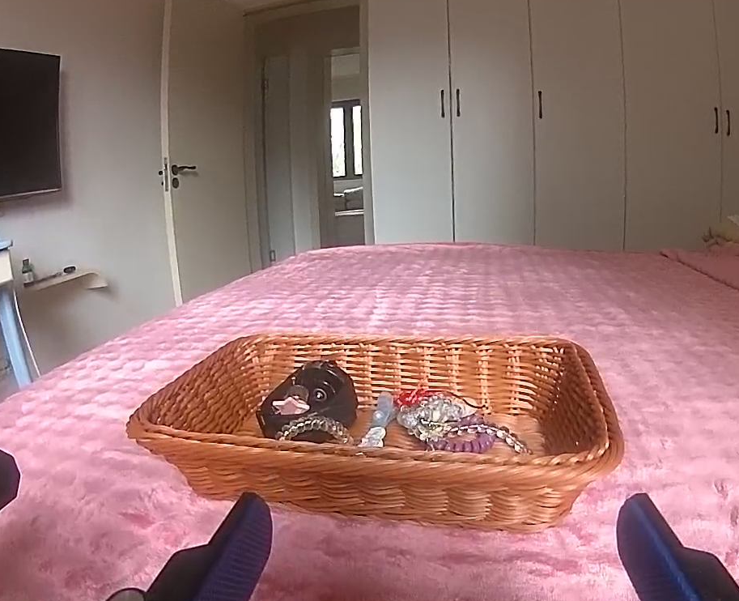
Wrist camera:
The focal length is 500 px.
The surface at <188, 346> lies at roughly 639 millimeters from the camera.
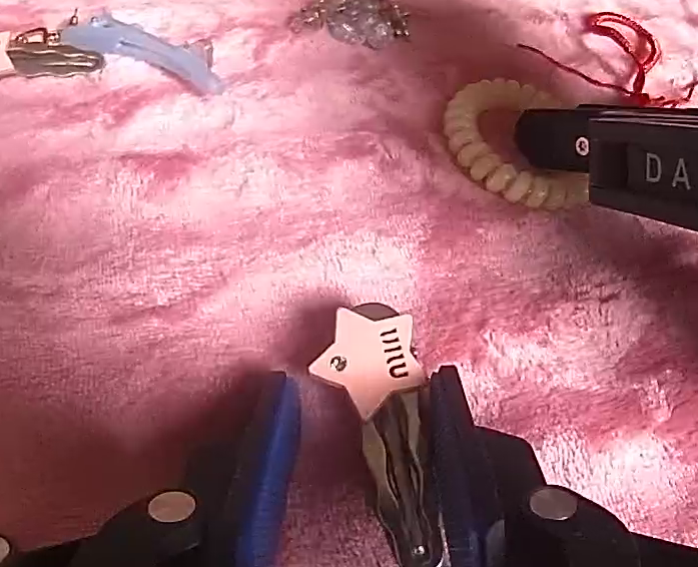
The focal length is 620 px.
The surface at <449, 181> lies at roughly 171 millimeters from the camera.
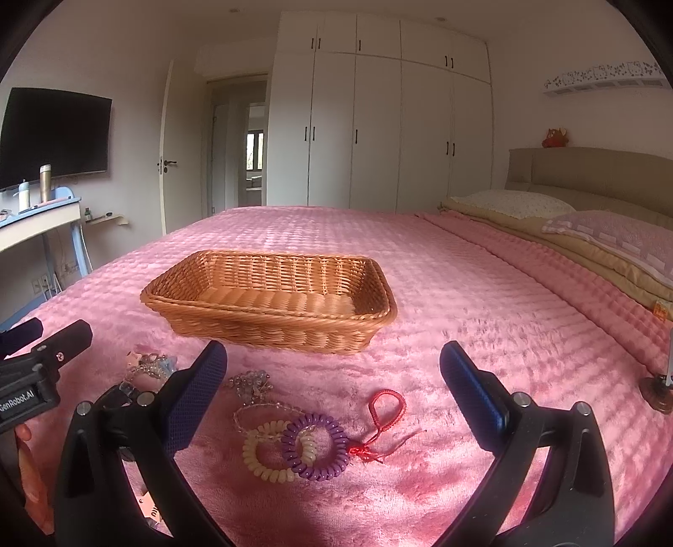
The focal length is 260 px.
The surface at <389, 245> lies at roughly 722 millimeters from the camera.
